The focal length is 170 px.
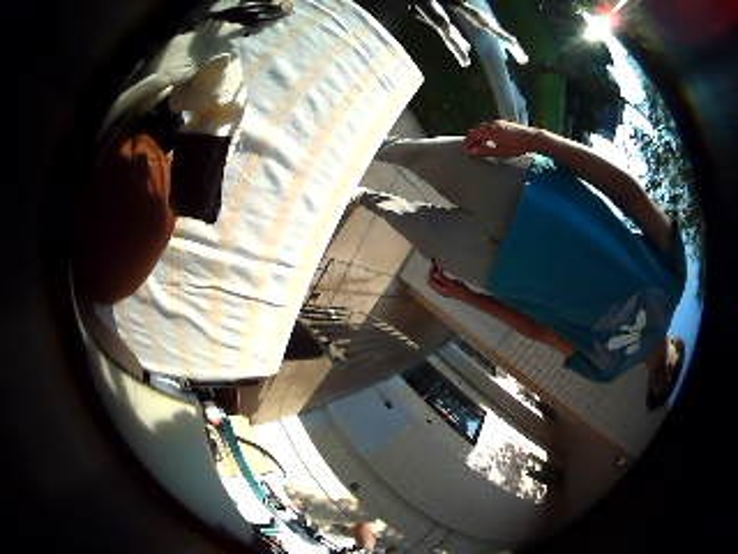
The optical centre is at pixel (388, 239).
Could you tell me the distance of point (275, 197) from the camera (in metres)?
0.194

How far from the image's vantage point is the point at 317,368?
1.650m

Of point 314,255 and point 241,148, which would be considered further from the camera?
point 314,255

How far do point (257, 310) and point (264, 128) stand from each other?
0.867ft

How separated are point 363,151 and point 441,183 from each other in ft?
1.084

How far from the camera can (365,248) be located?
52.65 inches

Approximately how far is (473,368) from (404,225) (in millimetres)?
6595

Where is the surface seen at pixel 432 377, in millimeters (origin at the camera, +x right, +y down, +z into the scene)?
(1508, 3831, 4606)

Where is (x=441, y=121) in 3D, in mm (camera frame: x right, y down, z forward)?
(503, -1163, 1233)

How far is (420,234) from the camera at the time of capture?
1.709ft

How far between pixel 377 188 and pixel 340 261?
585 millimetres

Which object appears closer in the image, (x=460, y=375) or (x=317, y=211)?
(x=317, y=211)

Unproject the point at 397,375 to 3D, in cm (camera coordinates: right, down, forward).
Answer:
(35.5, 311.0, 392.6)

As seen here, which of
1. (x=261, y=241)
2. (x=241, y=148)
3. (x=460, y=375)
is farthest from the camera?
(x=460, y=375)

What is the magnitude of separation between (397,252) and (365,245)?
1.344 feet

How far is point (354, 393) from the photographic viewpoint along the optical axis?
2.869 metres

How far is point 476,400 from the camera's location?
12.778 ft

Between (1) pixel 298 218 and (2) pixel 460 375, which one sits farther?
(2) pixel 460 375

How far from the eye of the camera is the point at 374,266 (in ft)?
4.938

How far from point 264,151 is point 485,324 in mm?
1547

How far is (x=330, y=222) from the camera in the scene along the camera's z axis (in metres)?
0.266

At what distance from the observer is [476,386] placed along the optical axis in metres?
4.372

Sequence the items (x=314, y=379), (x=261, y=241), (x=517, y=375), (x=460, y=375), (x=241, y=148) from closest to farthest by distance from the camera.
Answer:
(x=241, y=148) → (x=261, y=241) → (x=517, y=375) → (x=314, y=379) → (x=460, y=375)
